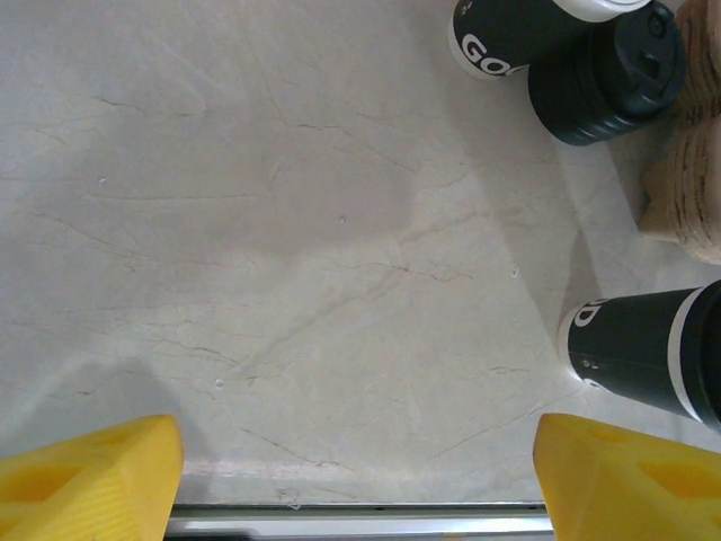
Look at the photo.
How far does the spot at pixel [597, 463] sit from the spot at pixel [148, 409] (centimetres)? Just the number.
23.0
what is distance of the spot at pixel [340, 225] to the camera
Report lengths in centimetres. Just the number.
28.3
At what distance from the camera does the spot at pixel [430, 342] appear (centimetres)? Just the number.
29.8
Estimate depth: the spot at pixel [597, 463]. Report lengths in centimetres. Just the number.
7.1
